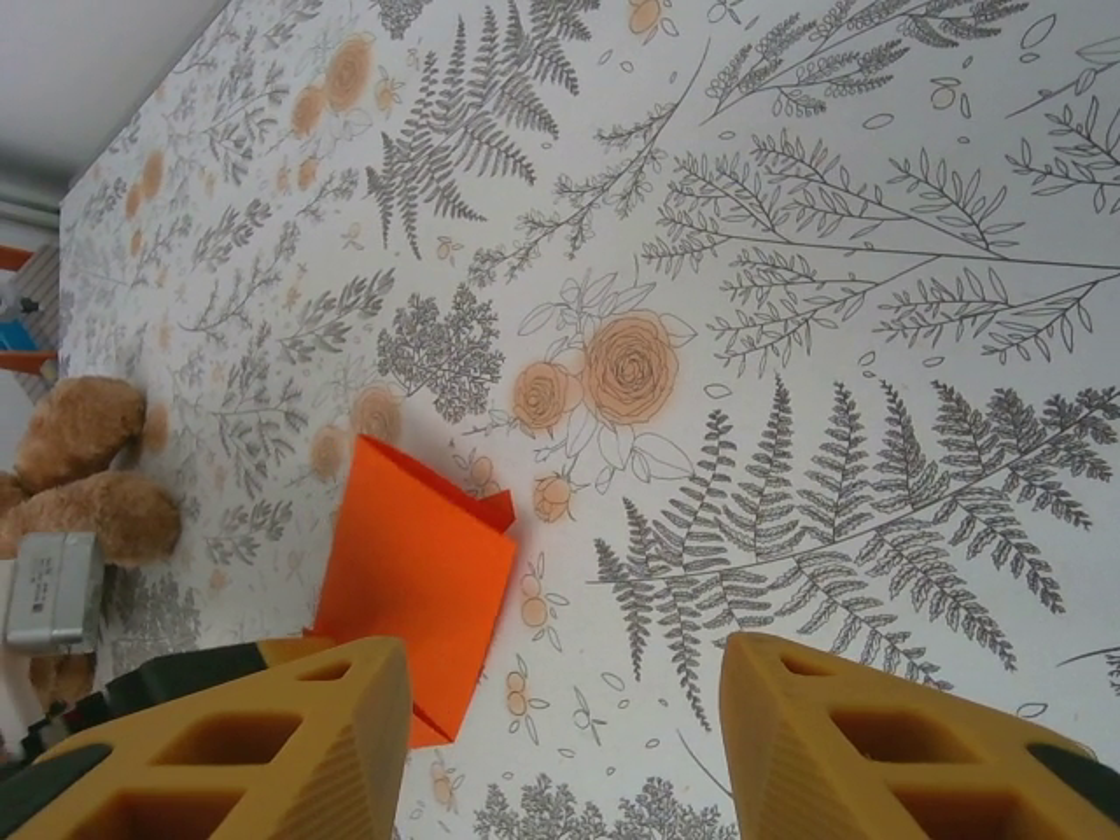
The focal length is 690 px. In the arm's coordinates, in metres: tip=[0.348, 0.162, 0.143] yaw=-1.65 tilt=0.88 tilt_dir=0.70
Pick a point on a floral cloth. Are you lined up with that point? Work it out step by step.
Floral cloth: at (741, 280)
Where the gripper would land if it went straight down: (865, 581)
Offset right in the picture ≈ -0.032 m
Offset up in the picture ≈ 0.093 m
Picture right, in the arm's axes = (cos(yaw), sin(yaw)) = (cos(-1.65), sin(-1.65)) = (-0.079, -0.997)
Picture up, in the arm's axes = (-sin(yaw), cos(yaw)) = (0.997, -0.079)
Move = offset right × picture right + offset up × picture up = -0.032 × (-0.079, -0.997) + 0.093 × (0.997, -0.079) = (0.095, 0.025) m
Goal = tip + move = (0.348, 0.162) + (0.095, 0.025) = (0.443, 0.187) m
Length of the move = √(0.095² + 0.025²) = 0.098 m
Lined up (within 0.02 m)? 0.098 ≥ 0.02, so no
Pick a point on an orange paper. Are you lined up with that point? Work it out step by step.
Orange paper: at (422, 552)
Where the gripper would land if it went straight down: (865, 581)
Offset right in the picture ≈ -0.170 m
Offset up in the picture ≈ 0.003 m
Picture right, in the arm's axes = (cos(yaw), sin(yaw)) = (cos(-1.65), sin(-1.65)) = (-0.079, -0.997)
Picture up, in the arm's axes = (-sin(yaw), cos(yaw)) = (0.997, -0.079)
Move = offset right × picture right + offset up × picture up = -0.170 × (-0.079, -0.997) + 0.003 × (0.997, -0.079) = (0.016, 0.169) m
Goal = tip + move = (0.348, 0.162) + (0.016, 0.169) = (0.364, 0.331) m
Length of the move = √(0.016² + 0.169²) = 0.170 m
Lined up (within 0.02 m)? 0.170 ≥ 0.02, so no
